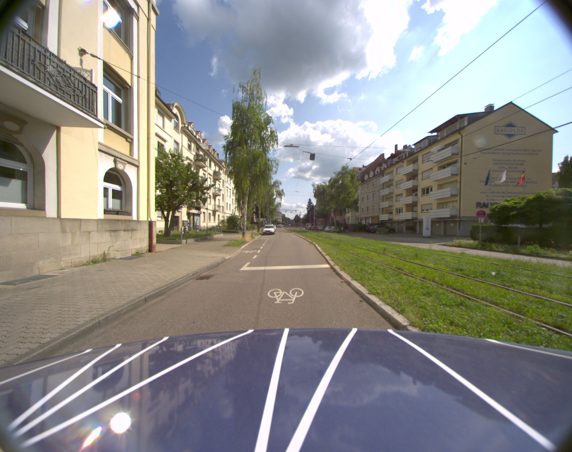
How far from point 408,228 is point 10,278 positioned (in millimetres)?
45096

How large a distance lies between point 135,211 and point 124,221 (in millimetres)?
830

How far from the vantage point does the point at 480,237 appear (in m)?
18.4

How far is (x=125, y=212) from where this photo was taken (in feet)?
28.7

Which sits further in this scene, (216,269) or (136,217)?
(136,217)

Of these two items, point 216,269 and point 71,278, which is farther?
point 216,269

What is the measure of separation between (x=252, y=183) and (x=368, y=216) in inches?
1739

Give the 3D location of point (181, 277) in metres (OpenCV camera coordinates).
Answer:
(-3.29, 1.53, 6.26)

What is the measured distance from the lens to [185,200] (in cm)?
1468

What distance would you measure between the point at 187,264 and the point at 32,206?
4.49 metres

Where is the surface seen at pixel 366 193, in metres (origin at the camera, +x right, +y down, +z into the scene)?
(22.28, -9.62, 56.26)

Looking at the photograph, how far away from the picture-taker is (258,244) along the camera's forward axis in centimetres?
1743

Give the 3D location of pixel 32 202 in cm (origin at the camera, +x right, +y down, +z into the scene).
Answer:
(-688, -71, 543)

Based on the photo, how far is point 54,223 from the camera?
5.63 m

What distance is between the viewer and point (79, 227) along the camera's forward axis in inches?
250

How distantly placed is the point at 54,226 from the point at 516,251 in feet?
73.0

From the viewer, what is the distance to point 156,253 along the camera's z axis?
423 inches

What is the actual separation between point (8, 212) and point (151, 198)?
5.18 meters

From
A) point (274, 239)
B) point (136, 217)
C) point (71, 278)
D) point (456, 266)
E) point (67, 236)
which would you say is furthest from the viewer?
point (274, 239)

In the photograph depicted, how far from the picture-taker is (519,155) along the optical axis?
88.3 feet

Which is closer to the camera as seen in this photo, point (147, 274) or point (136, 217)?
point (147, 274)

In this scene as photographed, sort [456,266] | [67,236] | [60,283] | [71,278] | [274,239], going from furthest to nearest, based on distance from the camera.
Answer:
[274,239] → [456,266] → [67,236] → [71,278] → [60,283]

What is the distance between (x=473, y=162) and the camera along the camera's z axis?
2663cm
